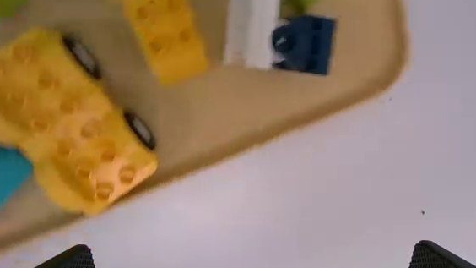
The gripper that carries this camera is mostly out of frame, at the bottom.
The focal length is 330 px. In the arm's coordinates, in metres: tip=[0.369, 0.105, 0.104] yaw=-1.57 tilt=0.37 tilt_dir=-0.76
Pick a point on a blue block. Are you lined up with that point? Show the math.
Blue block: at (304, 41)
Where the gripper would land: (202, 157)
Gap right in the picture ≈ 0.055 m
Gap up in the picture ≈ 0.071 m
Picture right, in the arm's axes = (cos(yaw), sin(yaw)) = (cos(-1.57), sin(-1.57)) = (0.001, -1.000)
Picture up, in the arm's axes = (-sin(yaw), cos(yaw)) = (1.000, 0.001)
Move = gap right × picture right + gap up × picture up = 0.055 × (0.001, -1.000) + 0.071 × (1.000, 0.001) = (0.071, -0.055) m
New position = tip + move = (0.369, 0.105) + (0.071, -0.055) = (0.440, 0.050) m
Length of the move = √(0.071² + (-0.055)²) = 0.090 m
Lined up (within 0.02 m)? 0.090 ≥ 0.02, so no
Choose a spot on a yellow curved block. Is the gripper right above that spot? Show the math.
Yellow curved block: at (39, 105)
Where the gripper would land: (202, 157)
Gap right in the picture ≈ -0.085 m
Gap up in the picture ≈ 0.038 m
Picture right, in the arm's axes = (cos(yaw), sin(yaw)) = (cos(-1.57), sin(-1.57)) = (0.001, -1.000)
Picture up, in the arm's axes = (-sin(yaw), cos(yaw)) = (1.000, 0.001)
Move = gap right × picture right + gap up × picture up = -0.085 × (0.001, -1.000) + 0.038 × (1.000, 0.001) = (0.038, 0.085) m
New position = tip + move = (0.369, 0.105) + (0.038, 0.085) = (0.407, 0.190) m
Length of the move = √(0.038² + 0.085²) = 0.093 m
Lined up (within 0.02 m)? 0.093 ≥ 0.02, so no
